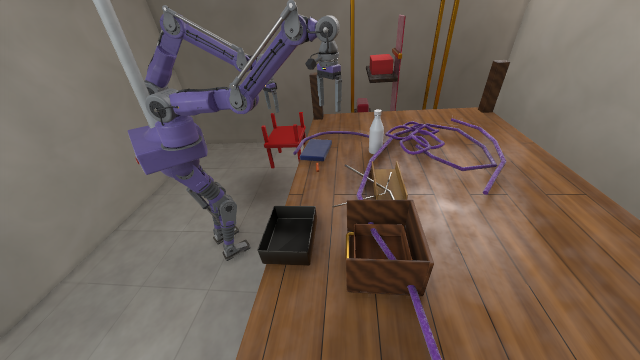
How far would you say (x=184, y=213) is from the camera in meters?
2.03

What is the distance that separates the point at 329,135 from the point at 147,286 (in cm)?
147.2

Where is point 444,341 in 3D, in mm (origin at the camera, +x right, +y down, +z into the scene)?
(255, 331, 486)

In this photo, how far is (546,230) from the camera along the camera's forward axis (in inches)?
26.98

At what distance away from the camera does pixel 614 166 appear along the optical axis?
1345 mm

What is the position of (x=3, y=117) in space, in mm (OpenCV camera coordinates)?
(-1760, -348, 1316)

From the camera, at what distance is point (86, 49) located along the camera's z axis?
173.4 cm

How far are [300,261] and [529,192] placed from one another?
32.13 inches

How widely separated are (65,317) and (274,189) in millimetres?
1515

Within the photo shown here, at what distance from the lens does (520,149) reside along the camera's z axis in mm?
1041

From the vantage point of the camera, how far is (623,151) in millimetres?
1300

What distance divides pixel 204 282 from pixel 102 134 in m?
1.44

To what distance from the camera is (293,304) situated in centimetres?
57.2

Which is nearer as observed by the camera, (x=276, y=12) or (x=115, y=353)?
(x=115, y=353)

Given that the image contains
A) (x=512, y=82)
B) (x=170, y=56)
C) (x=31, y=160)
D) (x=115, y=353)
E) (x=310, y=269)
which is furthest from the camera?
(x=512, y=82)

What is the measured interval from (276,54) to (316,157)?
457 mm

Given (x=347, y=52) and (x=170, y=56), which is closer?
(x=170, y=56)

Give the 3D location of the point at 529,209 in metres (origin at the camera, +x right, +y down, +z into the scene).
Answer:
(0.669, 0.094, 0.755)

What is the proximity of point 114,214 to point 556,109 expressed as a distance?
11.460ft

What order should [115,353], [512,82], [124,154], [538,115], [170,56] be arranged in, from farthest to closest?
[512,82], [124,154], [538,115], [115,353], [170,56]

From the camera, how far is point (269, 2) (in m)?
2.16

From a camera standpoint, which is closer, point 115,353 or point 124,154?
point 115,353

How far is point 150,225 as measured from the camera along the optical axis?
194.3cm
